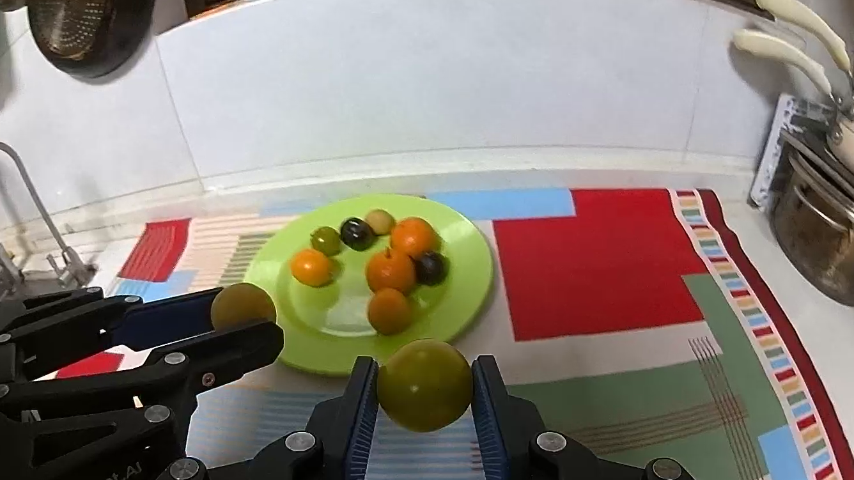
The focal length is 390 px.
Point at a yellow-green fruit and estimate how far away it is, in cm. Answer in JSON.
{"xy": [422, 384], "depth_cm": 10.5}
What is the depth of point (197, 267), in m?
0.378
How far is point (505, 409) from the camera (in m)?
0.089
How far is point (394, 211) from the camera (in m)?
0.392
